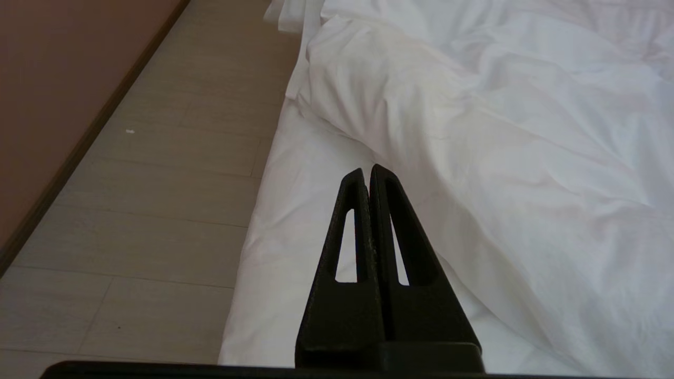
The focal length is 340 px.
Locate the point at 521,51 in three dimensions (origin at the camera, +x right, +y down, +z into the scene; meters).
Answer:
(0.282, -0.218, 0.523)

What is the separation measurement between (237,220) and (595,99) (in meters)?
0.914

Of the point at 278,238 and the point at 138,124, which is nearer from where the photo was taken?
the point at 278,238

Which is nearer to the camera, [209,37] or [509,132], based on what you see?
[509,132]

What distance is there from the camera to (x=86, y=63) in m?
1.080

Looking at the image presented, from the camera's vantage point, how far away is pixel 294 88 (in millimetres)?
594

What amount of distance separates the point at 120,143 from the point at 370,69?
1066 mm

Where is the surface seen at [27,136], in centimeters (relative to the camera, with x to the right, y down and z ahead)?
(-80.9, -15.0, 88.8)

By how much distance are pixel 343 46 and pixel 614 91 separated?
41.5cm

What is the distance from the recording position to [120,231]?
982 millimetres

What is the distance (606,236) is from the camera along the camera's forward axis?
337 millimetres

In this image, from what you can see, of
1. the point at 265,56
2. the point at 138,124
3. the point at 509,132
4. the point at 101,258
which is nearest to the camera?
the point at 509,132

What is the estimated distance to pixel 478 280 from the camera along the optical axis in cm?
36.8

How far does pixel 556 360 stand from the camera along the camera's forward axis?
37.8cm

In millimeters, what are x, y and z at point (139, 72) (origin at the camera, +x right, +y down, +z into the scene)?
(-808, -494, 1388)

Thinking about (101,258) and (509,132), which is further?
(101,258)

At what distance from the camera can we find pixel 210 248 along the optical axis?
99.3 centimetres

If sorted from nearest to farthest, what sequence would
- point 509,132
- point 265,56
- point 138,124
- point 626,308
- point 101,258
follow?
point 626,308, point 509,132, point 101,258, point 138,124, point 265,56

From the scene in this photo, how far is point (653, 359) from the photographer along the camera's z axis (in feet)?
1.045

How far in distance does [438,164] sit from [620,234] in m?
0.192

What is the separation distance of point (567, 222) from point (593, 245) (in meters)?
0.031

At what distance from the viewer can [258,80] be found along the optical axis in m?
1.428

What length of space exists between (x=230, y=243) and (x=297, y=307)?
2.273 ft
